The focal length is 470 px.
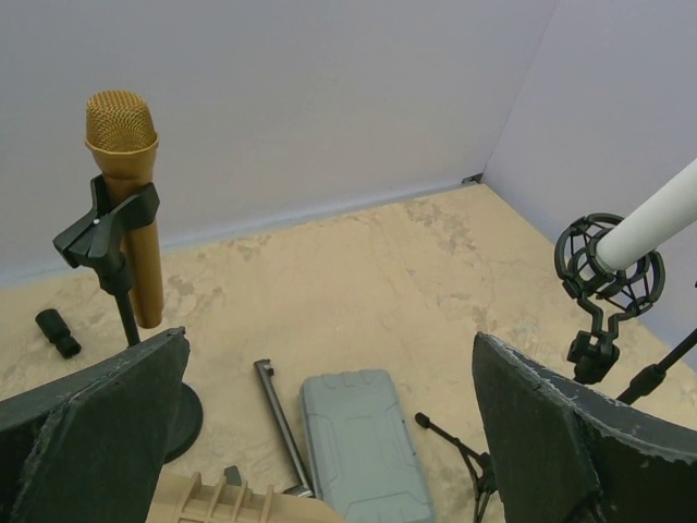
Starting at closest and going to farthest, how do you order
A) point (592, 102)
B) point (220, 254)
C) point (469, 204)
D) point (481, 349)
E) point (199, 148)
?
point (481, 349) < point (199, 148) < point (220, 254) < point (592, 102) < point (469, 204)

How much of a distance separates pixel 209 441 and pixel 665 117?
83.3 centimetres

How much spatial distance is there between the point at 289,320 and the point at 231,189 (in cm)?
24.5

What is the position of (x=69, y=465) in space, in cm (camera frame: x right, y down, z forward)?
(-5.0, 3.7, 8.4)

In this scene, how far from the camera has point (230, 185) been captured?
770 mm

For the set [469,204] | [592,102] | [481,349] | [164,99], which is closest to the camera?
[481,349]

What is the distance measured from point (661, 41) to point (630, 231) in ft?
1.87

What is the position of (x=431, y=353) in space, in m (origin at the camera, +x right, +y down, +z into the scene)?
(0.126, 0.139, 0.703)

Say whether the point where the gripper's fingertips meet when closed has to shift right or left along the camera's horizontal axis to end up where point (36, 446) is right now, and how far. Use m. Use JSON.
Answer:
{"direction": "left", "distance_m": 0.044}

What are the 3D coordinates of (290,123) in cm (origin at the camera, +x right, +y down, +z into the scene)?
(-9.3, -21.9, 74.7)

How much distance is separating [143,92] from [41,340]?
349 millimetres

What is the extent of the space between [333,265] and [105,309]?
35.4 centimetres

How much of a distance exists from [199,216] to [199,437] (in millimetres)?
370

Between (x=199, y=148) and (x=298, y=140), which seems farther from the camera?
(x=298, y=140)

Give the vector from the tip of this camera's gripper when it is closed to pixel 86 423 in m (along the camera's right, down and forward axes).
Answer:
(-0.044, 0.005, -0.059)

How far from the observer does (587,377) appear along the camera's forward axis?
37.3 cm

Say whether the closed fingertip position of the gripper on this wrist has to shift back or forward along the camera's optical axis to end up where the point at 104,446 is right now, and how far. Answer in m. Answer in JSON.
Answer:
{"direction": "back", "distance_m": 0.053}

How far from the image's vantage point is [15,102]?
0.54 metres

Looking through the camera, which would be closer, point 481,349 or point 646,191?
point 481,349

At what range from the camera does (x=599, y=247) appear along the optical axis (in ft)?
1.20

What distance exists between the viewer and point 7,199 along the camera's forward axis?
612mm

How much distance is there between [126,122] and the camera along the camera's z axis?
324 millimetres

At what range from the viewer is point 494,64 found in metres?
0.88

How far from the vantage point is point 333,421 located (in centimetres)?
54.8

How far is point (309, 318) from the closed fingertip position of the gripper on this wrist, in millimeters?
568

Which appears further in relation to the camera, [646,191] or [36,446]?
[646,191]

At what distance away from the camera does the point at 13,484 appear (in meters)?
0.07
